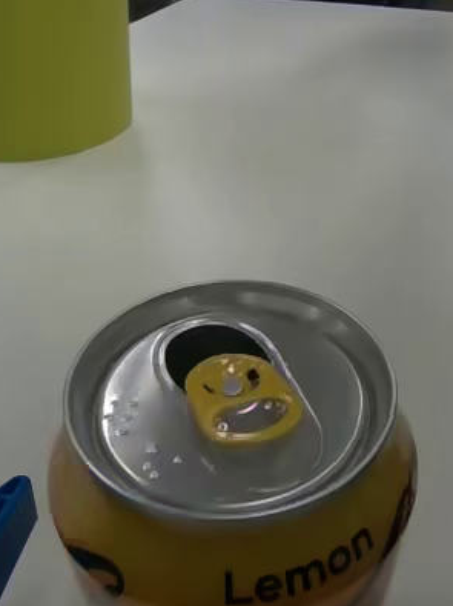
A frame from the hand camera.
| the can at [235, 526] distance to camera (centimeters) | 8.4 |
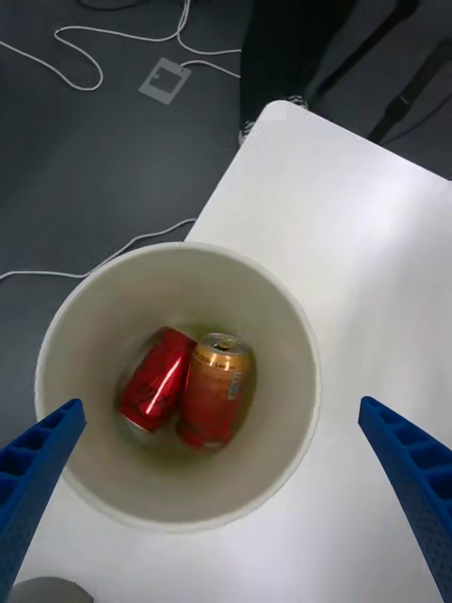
| point [238, 498] distance to camera (centimeters) | 26.4 |
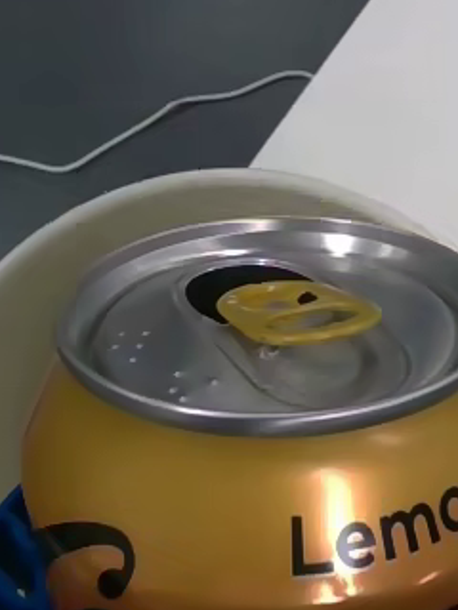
| point [0, 140] distance to camera (centimeters) | 132.3 |
